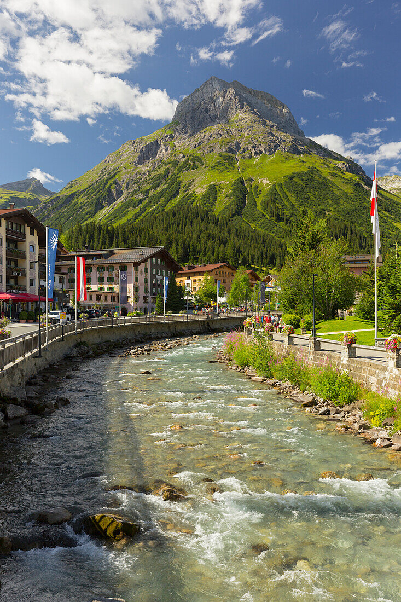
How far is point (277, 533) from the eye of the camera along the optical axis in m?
7.94

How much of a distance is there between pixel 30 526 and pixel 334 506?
6729mm

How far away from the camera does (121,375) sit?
2777 cm

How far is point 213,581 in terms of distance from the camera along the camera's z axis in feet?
21.5

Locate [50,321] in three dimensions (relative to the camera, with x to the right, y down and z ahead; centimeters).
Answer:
(-1903, 260, 4897)

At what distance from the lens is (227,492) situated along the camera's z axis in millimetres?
9688

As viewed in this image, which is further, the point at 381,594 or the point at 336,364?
the point at 336,364

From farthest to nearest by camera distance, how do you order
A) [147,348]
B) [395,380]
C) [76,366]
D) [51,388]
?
[147,348]
[76,366]
[51,388]
[395,380]

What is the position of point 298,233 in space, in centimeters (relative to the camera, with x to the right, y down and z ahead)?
(1759, -1207, 6912)

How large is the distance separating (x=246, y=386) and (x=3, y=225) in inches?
2372

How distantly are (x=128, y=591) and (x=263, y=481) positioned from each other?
488cm

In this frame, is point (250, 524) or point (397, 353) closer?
point (250, 524)

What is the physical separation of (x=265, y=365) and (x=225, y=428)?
11.4 metres

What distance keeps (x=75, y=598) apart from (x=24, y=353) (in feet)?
61.7

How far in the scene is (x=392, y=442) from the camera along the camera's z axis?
12.7m

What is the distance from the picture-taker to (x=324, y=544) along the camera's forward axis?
7.57 m

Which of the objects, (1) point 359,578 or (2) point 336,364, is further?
(2) point 336,364

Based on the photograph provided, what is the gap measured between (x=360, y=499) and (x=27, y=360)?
19.4 m

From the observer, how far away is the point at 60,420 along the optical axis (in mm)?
16234

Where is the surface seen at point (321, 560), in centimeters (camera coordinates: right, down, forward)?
(222, 474, 709)

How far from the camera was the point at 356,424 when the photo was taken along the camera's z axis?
568 inches

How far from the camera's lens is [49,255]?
29734 millimetres

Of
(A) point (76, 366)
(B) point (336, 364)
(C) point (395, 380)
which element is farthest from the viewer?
(A) point (76, 366)
